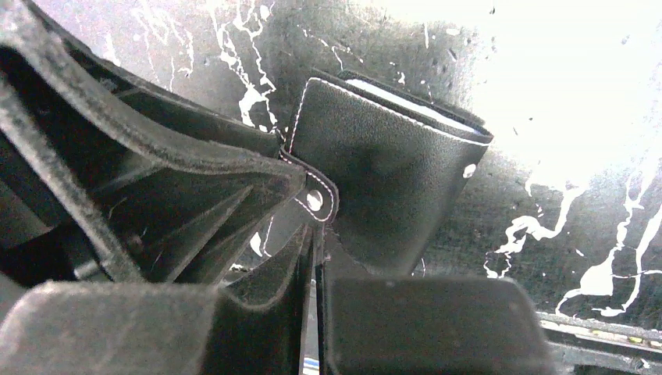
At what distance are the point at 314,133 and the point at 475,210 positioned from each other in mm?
84

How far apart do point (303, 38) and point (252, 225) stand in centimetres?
8.3

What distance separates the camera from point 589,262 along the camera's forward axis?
0.156 meters

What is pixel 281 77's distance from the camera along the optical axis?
158 mm

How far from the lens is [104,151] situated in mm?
73

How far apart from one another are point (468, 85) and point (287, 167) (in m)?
0.081

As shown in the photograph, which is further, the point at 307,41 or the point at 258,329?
the point at 307,41

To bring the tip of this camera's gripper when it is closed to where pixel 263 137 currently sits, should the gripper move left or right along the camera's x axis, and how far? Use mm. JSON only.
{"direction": "left", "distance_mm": 23}

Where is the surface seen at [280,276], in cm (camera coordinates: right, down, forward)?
(-1.3, 2.2, 8.8)

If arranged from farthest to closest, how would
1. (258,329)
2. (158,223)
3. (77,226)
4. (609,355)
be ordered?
(609,355) → (158,223) → (77,226) → (258,329)

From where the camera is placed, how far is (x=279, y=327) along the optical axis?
6.9cm

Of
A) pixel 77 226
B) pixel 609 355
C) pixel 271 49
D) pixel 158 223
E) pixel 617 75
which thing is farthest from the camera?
pixel 609 355

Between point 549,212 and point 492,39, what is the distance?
0.080m

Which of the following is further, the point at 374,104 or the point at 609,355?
the point at 609,355

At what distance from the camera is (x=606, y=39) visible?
0.390 ft

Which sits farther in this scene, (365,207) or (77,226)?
(365,207)

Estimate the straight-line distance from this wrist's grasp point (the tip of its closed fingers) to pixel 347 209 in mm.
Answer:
18

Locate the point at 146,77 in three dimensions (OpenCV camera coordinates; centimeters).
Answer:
(-9.8, -6.0, 17.7)

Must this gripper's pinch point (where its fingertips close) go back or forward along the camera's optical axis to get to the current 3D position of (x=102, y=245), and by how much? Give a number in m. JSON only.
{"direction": "back", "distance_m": 0.076}

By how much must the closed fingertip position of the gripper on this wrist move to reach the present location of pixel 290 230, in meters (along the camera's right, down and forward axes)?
(-0.014, 0.003, 0.030)

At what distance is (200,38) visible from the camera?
0.160 meters

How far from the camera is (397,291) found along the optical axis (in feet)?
0.110

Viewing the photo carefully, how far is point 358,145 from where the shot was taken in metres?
0.143

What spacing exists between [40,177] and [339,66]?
116 millimetres

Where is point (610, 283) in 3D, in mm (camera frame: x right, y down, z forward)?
(131, 43, 157)

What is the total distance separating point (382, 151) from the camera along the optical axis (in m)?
0.140

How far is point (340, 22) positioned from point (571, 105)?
3.84 inches
